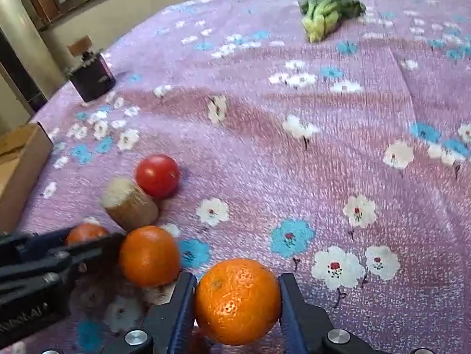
> After a top-bottom mirror of this image, would the small red tomato at (155, 172) sit in the left or right half?
Left
> To list the small red tomato at (155, 172) after the firm orange at (239, 294) when naming things across the image from one edge to the other, which edge, left or right, do you begin at?
Right
> To drag a selection box from the center of the small red tomato at (155, 172) to the center of the firm orange at (239, 294) in top-origin pixel coordinates, would the y displacement be positive or negative?
Positive
